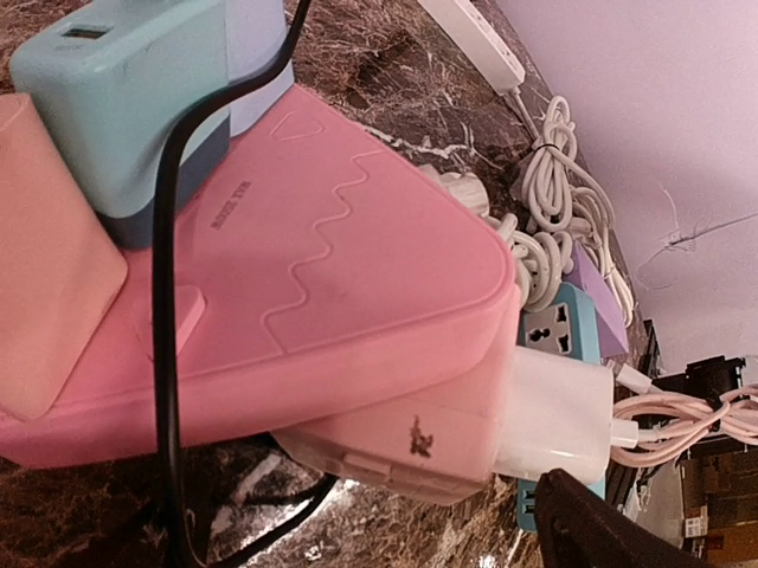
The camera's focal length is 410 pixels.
Operator: Project the fingertip-to-white power strip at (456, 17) vector onto the approach axis: how long is it? Use millimeters. Leave out the unit.
Robot: 348
Operator: How far do I need to slide sideways to line up with the white power strip? Use millimeters.
Robot: 81 right
Operator: Gripper-frame vertical error to the white power strip? Use millimeters.
Robot: 192 up
